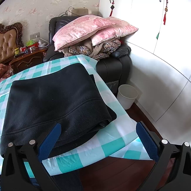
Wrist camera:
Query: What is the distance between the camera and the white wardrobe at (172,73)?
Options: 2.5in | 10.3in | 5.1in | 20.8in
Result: 20.8in
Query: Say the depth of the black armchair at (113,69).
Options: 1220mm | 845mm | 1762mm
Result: 845mm
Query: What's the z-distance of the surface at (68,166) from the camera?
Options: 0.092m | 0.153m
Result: 0.153m
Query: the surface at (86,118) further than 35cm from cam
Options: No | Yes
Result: No
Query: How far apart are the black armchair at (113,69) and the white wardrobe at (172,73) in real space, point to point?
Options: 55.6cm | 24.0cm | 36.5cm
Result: 55.6cm
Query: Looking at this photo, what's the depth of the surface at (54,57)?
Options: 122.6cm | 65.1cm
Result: 65.1cm
